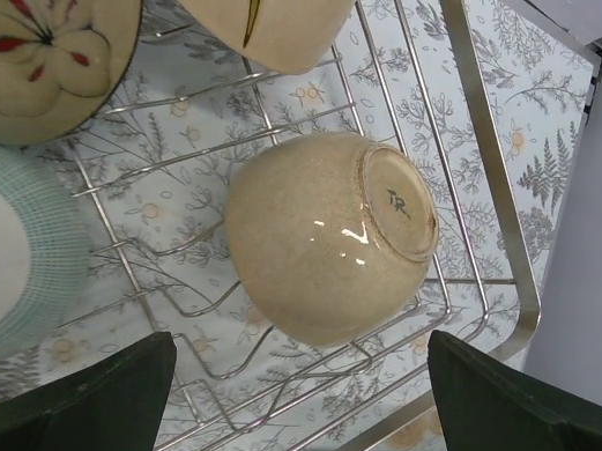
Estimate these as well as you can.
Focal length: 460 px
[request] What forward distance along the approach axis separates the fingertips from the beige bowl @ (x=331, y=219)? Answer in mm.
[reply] 65 mm
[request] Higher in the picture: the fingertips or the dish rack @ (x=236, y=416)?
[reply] the fingertips
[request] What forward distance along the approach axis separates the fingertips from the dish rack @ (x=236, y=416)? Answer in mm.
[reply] 46 mm
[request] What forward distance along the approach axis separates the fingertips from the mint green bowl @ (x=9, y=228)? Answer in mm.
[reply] 53 mm
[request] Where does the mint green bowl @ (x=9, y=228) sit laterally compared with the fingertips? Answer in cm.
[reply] 11.9 cm left
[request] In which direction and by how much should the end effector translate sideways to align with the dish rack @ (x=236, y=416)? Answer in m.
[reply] 0.045 m left
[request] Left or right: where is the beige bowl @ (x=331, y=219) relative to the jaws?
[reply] right
